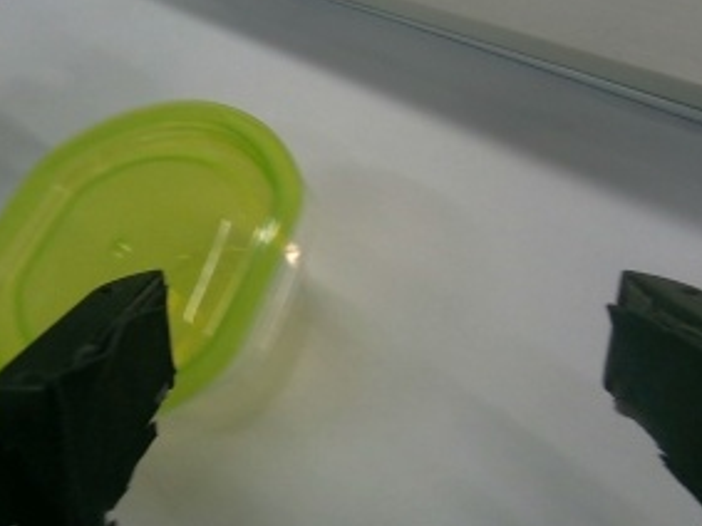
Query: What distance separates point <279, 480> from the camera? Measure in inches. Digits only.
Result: 6.6
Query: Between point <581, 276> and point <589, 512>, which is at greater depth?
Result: point <581, 276>
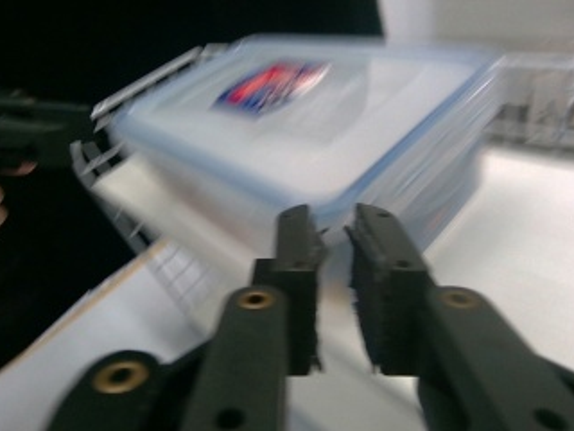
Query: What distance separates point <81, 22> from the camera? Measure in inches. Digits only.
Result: 41.5
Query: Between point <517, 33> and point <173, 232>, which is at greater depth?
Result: point <517, 33>
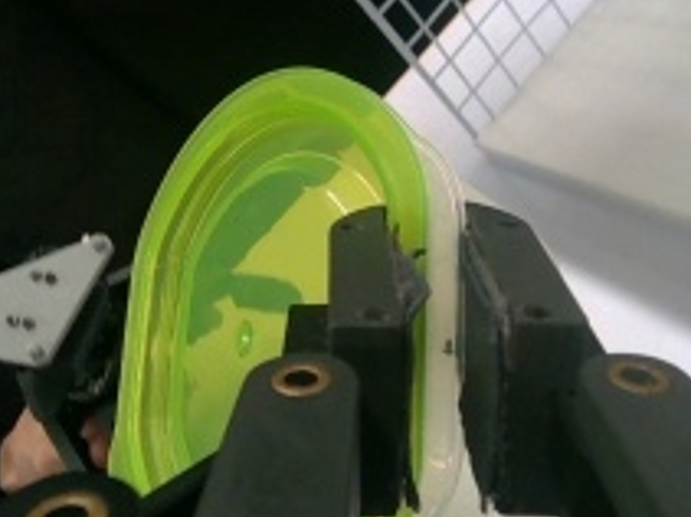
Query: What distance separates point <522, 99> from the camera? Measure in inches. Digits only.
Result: 16.3
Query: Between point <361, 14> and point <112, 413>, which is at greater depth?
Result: point <361, 14>
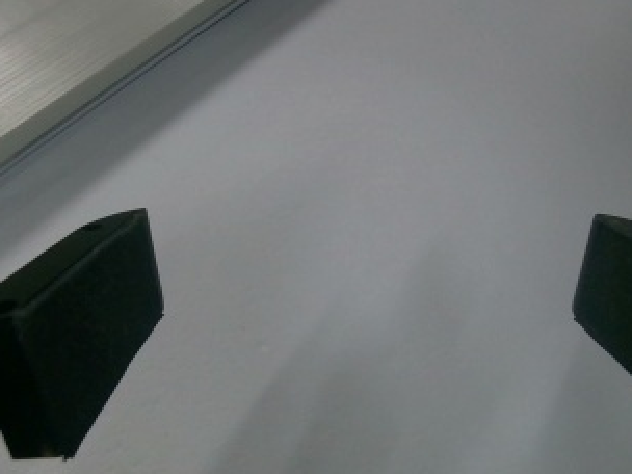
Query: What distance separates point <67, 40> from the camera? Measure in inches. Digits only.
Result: 9.1
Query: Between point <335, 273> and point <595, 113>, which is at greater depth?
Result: point <595, 113>
